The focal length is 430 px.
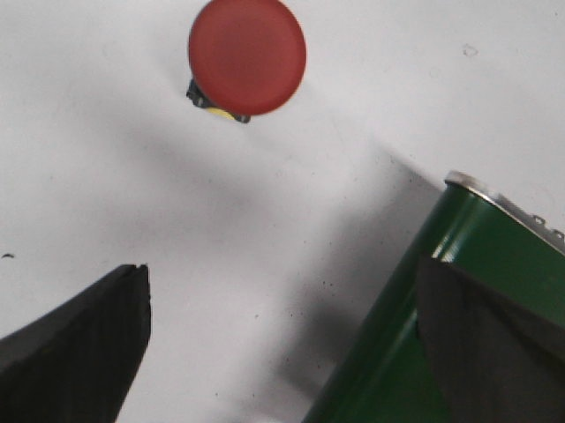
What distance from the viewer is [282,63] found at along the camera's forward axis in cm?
14.2

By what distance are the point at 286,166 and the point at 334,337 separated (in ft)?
0.341

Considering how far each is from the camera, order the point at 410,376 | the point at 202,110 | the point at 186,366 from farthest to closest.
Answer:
1. the point at 186,366
2. the point at 202,110
3. the point at 410,376

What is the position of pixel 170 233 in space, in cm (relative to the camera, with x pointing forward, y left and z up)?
(21.8, 5.7, -2.1)

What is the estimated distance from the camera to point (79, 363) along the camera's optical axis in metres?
0.077

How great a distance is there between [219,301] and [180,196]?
0.200ft

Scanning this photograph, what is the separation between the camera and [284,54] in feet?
0.465

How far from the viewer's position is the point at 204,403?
23.9 centimetres

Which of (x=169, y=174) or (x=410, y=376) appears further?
(x=169, y=174)

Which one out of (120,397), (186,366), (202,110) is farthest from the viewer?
(186,366)

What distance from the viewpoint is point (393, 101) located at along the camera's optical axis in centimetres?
23.4

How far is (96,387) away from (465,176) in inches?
6.02

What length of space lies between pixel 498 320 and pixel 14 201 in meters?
0.203

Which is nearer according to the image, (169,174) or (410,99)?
(169,174)

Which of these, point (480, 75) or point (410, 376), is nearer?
point (410, 376)

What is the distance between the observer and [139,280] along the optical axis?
0.341 feet

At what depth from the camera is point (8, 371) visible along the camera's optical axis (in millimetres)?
62

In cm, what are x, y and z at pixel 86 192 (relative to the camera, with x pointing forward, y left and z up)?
(20.6, 9.3, 0.0)

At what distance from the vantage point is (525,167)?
10.26 inches

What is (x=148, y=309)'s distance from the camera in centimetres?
10.9

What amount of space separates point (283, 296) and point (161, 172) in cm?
9.4

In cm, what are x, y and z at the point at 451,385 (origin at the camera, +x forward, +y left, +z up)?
(9.1, -3.5, -4.0)

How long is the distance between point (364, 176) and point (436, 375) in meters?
0.149
